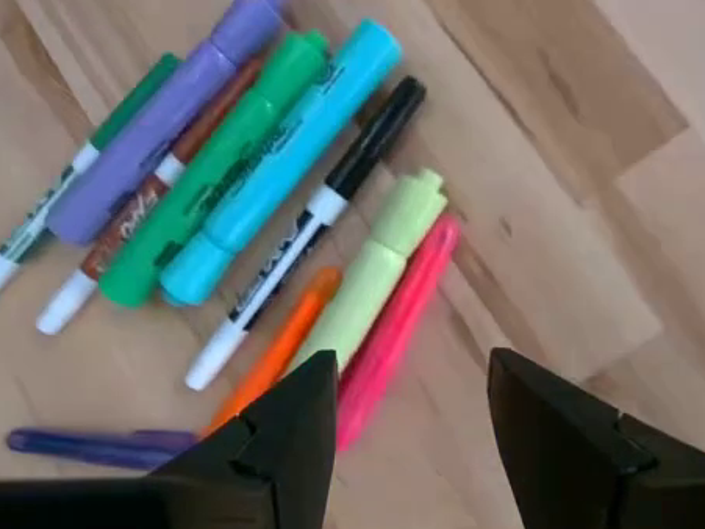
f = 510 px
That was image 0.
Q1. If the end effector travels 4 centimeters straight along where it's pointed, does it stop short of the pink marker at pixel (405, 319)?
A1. Yes

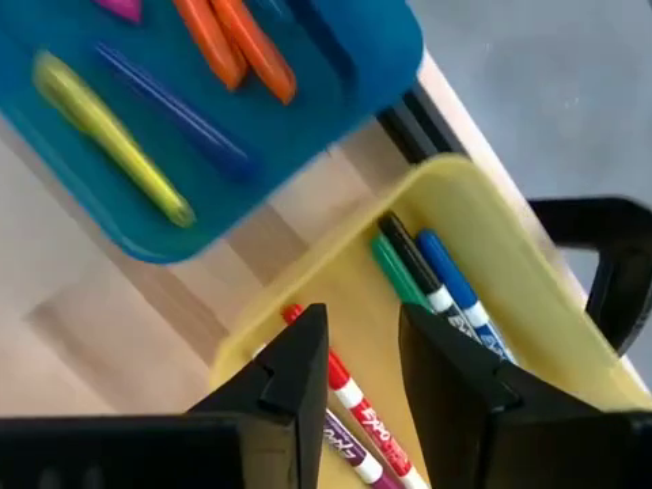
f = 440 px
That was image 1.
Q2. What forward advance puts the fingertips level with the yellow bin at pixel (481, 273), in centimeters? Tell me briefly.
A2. 10.7 centimeters.

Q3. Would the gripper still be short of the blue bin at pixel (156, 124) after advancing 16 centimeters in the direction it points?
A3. No

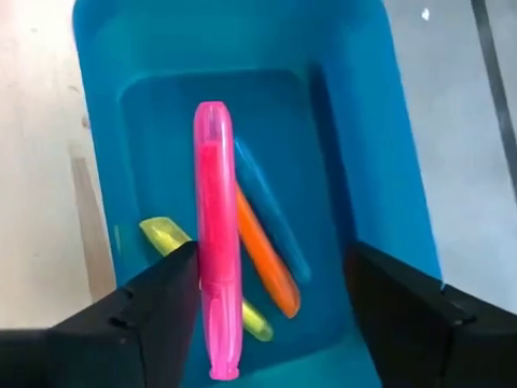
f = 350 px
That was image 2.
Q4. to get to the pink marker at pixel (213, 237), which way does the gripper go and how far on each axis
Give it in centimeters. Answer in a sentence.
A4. Go 1.9 centimeters to the left, 0.7 centimeters up and 0.2 centimeters back.

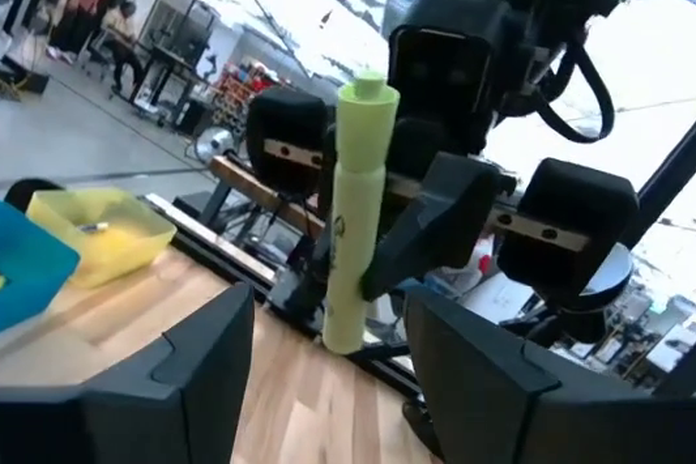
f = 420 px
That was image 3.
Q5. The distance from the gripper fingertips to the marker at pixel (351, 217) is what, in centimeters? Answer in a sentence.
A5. The gap is 4.9 centimeters.

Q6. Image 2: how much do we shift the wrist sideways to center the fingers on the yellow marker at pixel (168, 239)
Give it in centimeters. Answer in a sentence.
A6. It's 4.7 centimeters to the left.

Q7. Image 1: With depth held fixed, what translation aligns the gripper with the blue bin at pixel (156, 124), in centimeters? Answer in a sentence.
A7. It needs 8.5 centimeters to the left and 3.7 centimeters up.

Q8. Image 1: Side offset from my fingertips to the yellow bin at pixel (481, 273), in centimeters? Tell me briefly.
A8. Something like 6.8 centimeters to the right.

